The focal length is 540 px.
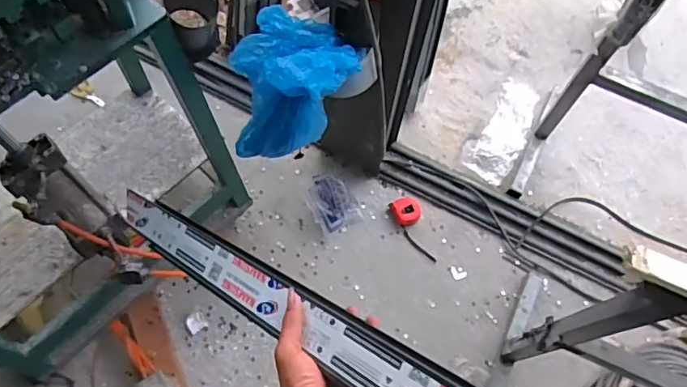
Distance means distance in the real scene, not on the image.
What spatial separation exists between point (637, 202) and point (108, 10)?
144.0cm

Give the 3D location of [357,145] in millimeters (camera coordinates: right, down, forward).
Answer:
(38, -134, 1500)

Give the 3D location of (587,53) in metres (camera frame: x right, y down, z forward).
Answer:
(0.537, -0.307, 1.198)

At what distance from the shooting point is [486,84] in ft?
5.498

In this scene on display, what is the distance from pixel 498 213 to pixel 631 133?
0.490 m

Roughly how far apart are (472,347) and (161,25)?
102.9 cm

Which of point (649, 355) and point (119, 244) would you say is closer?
point (119, 244)

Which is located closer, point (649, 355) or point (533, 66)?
point (649, 355)

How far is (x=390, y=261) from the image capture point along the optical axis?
4.732ft

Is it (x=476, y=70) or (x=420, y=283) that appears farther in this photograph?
(x=476, y=70)

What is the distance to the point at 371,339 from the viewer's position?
503 mm

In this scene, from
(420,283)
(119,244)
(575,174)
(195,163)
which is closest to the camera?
(119,244)

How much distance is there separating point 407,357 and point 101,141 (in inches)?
41.91

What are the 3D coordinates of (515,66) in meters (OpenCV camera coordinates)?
(0.536, -0.395, 1.698)

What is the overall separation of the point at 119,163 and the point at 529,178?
43.61 inches

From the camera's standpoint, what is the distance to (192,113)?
3.334 ft

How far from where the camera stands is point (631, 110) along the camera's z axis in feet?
5.299

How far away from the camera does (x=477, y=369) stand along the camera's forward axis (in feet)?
4.321

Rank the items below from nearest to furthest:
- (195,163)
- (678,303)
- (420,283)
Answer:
(678,303) < (195,163) < (420,283)

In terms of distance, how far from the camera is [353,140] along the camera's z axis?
1.495 metres

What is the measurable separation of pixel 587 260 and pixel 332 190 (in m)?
0.710

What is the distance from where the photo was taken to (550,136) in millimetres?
1594

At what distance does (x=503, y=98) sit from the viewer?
5.452ft
